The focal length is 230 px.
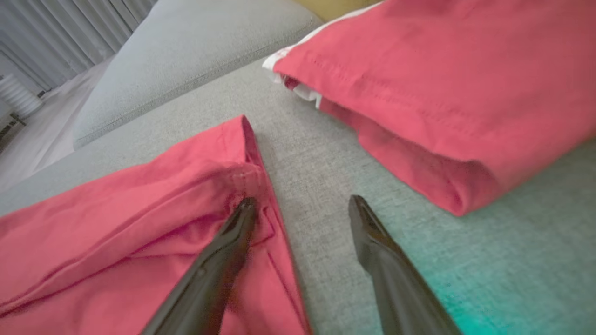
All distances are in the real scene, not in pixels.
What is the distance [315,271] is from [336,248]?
0.040ft

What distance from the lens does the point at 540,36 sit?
0.273ft

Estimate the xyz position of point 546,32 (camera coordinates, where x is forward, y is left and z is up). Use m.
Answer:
(0.083, -0.098, 0.061)

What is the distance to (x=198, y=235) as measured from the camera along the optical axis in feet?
0.346

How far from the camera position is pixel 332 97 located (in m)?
0.103

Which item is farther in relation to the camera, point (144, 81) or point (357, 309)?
point (144, 81)

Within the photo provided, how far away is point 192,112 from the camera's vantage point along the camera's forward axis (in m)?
0.201

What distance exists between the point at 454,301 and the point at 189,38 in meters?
0.566

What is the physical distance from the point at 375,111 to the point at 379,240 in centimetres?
5.3

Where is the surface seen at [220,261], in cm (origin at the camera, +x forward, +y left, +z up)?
(7.7, 2.6, -2.5)

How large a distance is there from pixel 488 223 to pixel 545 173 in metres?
0.034

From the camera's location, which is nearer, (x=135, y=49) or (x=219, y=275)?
(x=219, y=275)

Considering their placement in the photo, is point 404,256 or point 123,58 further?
point 123,58

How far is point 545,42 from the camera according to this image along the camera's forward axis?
81 millimetres

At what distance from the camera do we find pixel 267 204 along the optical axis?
0.112 meters

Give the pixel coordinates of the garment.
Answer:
(116, 224)

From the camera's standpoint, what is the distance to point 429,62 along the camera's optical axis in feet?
0.300

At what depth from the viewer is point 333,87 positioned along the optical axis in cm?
10.5
